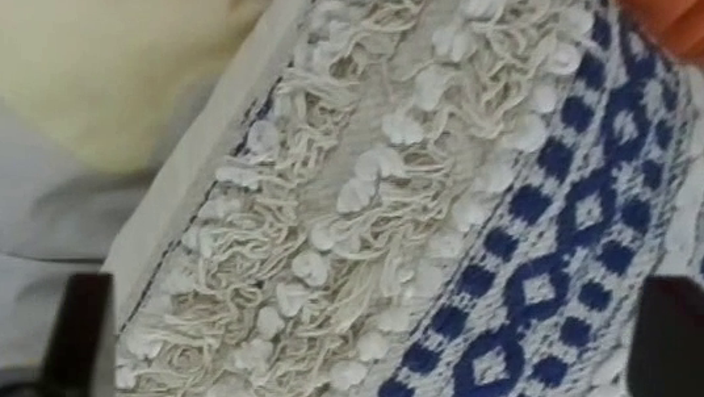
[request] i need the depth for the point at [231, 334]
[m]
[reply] 0.405 meters
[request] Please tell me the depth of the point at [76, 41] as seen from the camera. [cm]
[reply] 44.0 centimeters
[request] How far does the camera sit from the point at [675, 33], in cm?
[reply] 57.4 centimeters
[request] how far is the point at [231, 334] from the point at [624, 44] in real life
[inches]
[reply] 8.7 inches
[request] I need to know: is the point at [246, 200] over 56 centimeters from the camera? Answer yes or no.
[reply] no
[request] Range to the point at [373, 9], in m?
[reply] 0.382 meters
